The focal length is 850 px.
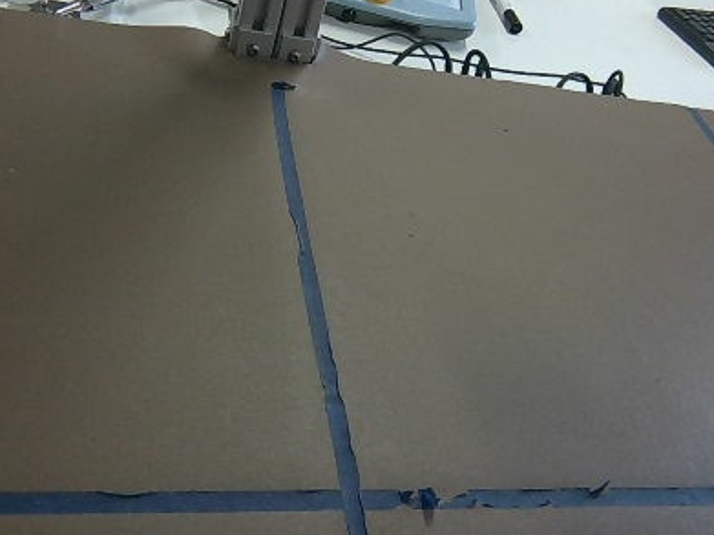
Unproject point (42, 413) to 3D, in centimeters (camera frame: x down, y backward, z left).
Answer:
(6.5, -38.5, 14.1)

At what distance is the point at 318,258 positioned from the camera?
1.660 feet

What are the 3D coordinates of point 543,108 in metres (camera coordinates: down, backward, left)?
(-0.134, -0.712, -0.157)

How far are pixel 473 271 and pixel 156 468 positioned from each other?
24.1cm

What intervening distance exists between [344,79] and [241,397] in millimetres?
325

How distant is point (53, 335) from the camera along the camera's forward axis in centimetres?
41.6

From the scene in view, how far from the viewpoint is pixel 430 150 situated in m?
0.621

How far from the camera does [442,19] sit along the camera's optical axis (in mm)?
965

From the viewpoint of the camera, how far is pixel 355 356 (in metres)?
0.458

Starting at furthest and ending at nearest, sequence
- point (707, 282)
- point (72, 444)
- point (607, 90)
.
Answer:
point (607, 90), point (707, 282), point (72, 444)

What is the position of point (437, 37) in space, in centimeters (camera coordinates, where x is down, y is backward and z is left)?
(-26.8, -97.5, -9.4)

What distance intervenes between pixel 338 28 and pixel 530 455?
0.626 m

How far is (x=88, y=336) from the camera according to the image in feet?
1.380

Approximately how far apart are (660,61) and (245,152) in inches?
29.44

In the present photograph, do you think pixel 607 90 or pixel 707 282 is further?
pixel 607 90

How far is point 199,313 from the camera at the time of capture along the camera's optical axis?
0.451 metres

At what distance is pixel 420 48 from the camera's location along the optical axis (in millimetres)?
927

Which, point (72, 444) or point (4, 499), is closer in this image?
point (4, 499)

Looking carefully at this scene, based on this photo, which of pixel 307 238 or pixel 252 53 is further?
pixel 252 53

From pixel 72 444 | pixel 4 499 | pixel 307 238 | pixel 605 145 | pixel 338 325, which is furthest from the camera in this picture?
pixel 605 145

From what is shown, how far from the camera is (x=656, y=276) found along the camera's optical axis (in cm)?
58.1

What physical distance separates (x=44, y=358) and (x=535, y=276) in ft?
0.987

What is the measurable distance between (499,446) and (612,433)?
7.1cm
